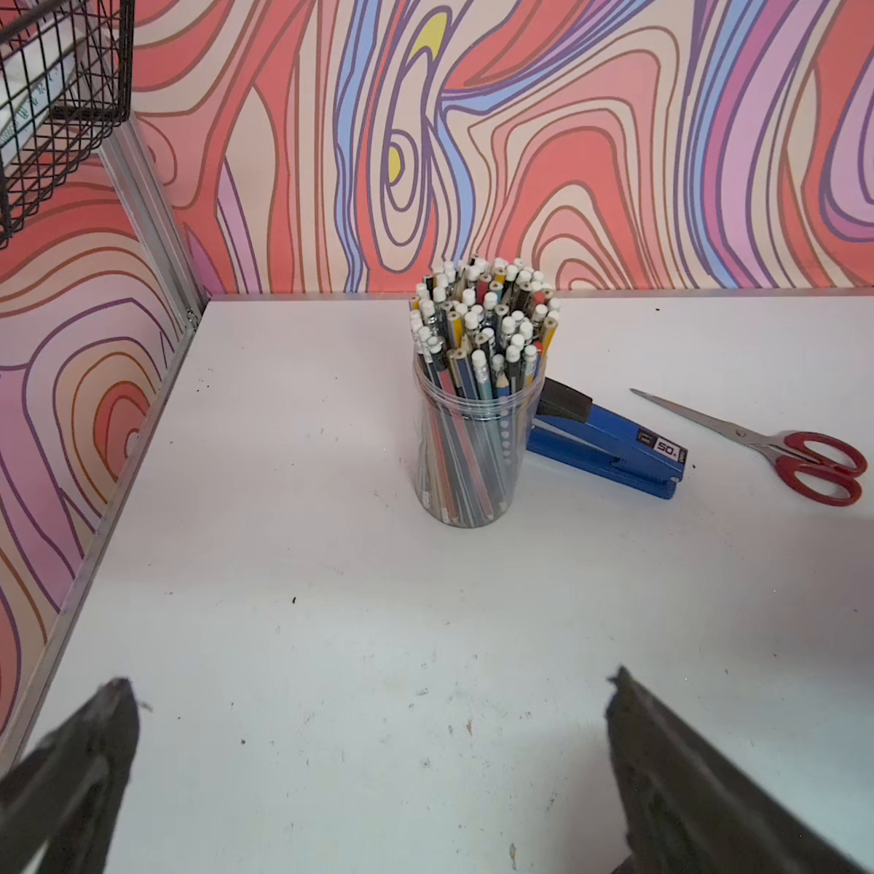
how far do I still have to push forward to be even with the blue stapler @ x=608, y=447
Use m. 0.287
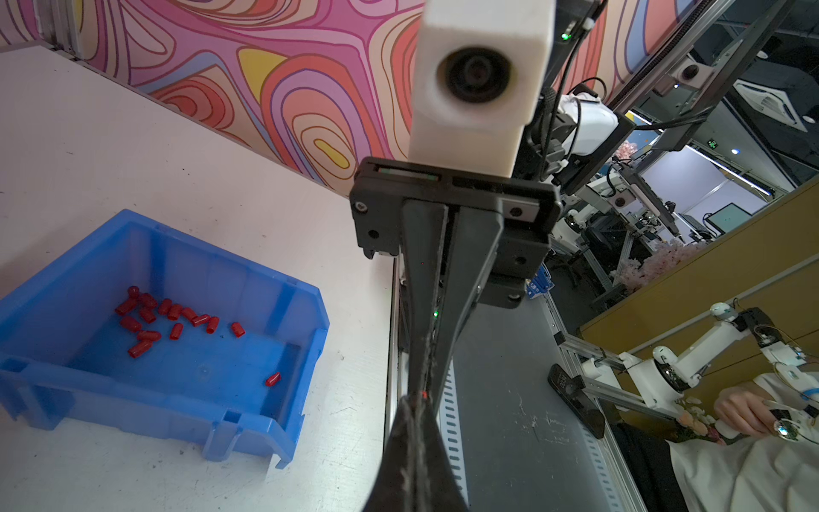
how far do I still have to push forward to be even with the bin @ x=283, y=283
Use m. 0.220
